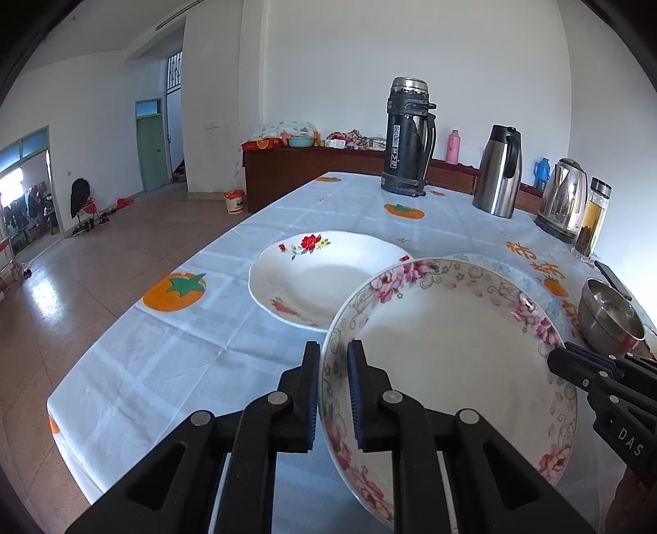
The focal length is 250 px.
From where this photo was taken, how far away is the spot at pixel <312, 337> in cm? Format: JSON
Answer: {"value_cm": 21.3}
Estimate how far the black thermos at pixel <406, 139> lies from the spot at pixel <268, 123> in the physical scene. [cm] Format: JSON
Answer: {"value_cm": 275.6}
Checking: how far is the steel jug at pixel <497, 172> from my camera right now in cm? Format: JSON
Answer: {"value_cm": 51.9}
